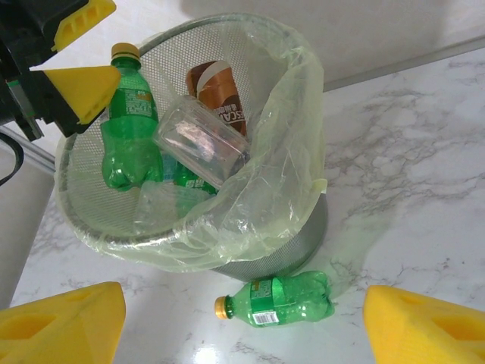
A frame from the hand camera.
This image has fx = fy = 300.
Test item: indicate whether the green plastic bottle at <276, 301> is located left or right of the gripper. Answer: right
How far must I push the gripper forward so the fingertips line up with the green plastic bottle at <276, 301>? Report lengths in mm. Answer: ~211 mm
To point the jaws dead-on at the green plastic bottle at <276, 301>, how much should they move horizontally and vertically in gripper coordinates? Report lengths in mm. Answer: 41 mm right / 219 mm down
